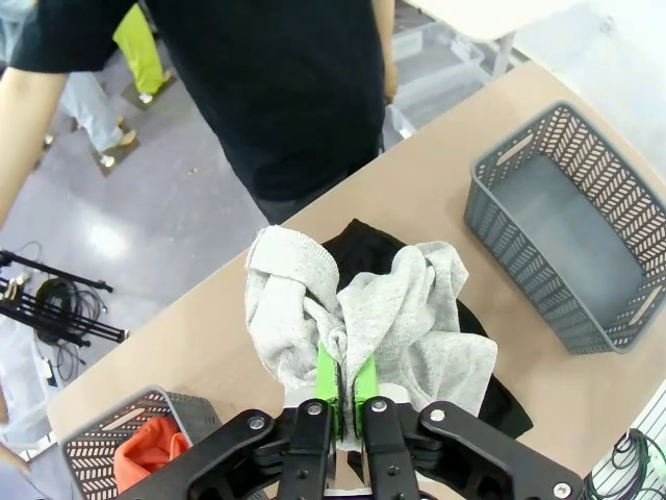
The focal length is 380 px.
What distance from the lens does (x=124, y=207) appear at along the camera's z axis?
174.5 centimetres

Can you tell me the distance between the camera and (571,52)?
1.348m

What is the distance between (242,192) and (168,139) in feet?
2.066

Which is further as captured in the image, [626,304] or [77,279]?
[77,279]

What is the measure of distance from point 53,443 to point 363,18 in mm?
2089

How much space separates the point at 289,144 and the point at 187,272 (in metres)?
1.169

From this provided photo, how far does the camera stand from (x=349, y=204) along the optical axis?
1.887 feet

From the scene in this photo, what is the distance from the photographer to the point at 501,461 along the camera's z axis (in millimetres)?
79

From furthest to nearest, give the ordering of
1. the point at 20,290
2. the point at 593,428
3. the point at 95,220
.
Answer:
the point at 95,220 > the point at 20,290 > the point at 593,428

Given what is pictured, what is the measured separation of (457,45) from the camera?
5.740 feet

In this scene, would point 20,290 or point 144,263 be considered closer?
point 20,290

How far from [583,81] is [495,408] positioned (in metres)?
1.714

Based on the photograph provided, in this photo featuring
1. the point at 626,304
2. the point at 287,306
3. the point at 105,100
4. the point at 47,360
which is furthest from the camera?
the point at 105,100

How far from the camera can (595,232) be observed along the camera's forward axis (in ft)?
1.635

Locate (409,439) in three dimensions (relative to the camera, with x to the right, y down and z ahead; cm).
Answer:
(2.2, 5.3, 9.6)

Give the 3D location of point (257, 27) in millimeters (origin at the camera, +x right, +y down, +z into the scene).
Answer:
(-84, -250, 368)

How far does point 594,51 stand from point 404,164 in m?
1.449

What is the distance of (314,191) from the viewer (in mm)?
709

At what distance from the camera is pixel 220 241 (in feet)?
5.233

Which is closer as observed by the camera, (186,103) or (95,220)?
(95,220)

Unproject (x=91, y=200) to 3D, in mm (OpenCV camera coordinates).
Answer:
(-1354, -281, 1809)

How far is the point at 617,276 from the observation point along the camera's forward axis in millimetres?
469

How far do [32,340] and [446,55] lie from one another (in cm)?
261.1
